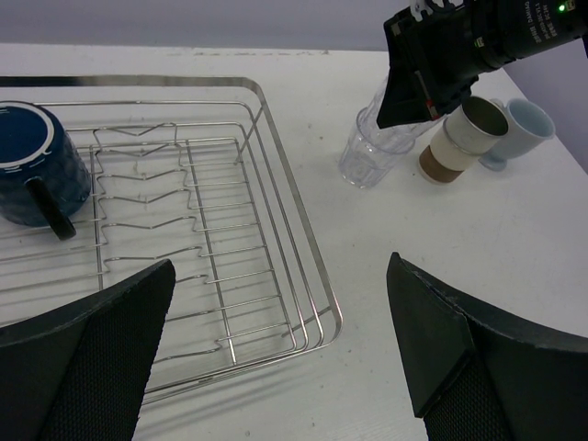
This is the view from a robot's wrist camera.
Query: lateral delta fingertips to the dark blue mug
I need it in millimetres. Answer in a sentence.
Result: To be in line with the dark blue mug, the fingertips should slide 208 mm left.
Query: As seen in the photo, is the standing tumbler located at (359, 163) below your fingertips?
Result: No.
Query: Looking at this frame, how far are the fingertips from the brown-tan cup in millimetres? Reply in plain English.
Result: Straight-line range from the fingertips to the brown-tan cup: 434 mm.
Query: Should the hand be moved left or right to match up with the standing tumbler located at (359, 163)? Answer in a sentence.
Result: In this image, the standing tumbler sits on the gripper's right.
